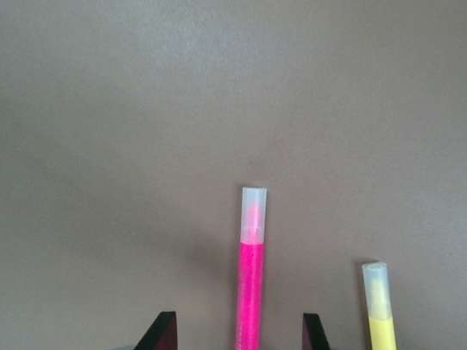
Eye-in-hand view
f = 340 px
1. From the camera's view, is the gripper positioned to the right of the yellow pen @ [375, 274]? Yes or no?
No.
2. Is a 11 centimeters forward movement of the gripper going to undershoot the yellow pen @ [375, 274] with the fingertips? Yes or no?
No.
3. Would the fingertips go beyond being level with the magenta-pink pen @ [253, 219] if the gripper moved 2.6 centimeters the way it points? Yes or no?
No.
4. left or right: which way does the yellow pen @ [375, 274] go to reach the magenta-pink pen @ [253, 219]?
left
